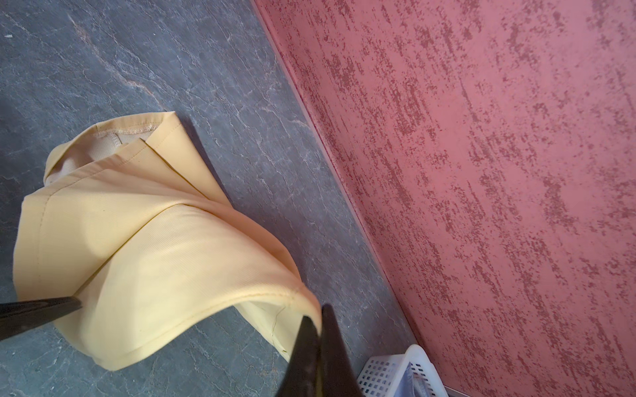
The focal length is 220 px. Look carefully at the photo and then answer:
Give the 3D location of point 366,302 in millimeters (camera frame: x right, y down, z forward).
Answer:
(114, 222, 485)

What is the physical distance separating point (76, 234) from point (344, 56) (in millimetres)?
427

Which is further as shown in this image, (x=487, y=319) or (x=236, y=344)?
(x=487, y=319)

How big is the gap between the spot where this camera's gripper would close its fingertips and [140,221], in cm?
16.3

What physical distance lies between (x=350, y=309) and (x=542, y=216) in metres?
0.34

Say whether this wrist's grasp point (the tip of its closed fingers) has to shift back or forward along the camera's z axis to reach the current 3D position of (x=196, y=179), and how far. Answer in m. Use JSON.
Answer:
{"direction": "forward", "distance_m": 0.212}

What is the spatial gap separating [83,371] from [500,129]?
0.56m

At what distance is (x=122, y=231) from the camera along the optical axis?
6.87 inches

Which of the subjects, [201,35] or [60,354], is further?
[201,35]

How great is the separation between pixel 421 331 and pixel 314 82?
0.61m

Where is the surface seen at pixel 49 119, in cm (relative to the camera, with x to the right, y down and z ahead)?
(-30.8, -8.0, 25.9)

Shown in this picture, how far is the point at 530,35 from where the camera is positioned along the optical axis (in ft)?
0.82

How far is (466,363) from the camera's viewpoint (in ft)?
1.64

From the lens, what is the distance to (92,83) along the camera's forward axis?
0.949ft

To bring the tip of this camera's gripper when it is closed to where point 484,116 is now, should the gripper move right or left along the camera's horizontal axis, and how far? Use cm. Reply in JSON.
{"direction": "right", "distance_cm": 23.3}

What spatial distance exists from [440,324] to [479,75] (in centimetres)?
47.7

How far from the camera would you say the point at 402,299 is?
55.7 centimetres

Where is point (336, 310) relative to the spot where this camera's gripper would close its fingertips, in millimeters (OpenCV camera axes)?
(44, 164, 341)

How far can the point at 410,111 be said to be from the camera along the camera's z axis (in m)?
0.37

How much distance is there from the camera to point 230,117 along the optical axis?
0.39 meters

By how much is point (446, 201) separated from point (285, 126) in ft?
1.08

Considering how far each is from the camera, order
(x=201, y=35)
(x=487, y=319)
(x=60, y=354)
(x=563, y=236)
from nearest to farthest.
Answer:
(x=60, y=354), (x=563, y=236), (x=201, y=35), (x=487, y=319)

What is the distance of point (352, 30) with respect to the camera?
0.38 metres

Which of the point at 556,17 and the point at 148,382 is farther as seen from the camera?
the point at 148,382

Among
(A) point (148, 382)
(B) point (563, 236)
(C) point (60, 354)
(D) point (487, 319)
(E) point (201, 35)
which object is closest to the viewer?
(C) point (60, 354)

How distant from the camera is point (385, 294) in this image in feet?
1.72

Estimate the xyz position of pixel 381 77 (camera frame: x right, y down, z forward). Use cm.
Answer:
(11.5, -18.3, 38.0)
